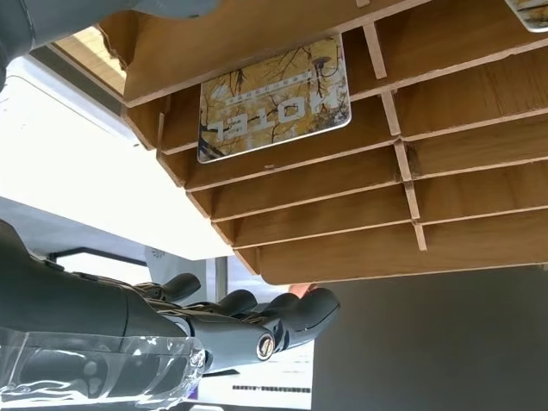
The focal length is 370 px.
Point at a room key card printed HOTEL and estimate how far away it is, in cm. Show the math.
Location: (274, 102)
Opposite edges: (200, 118), (347, 79)
Span in the image = √((347 - 200)² + (118 - 79)²) = 152 px
Physical span ≈ 5.2 cm
Distance = focal length · physical span / span in the image = 370 · 5.2 / 152 = 12.7 cm
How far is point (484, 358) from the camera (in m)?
0.23
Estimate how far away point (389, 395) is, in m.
0.24
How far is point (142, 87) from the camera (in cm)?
15.2
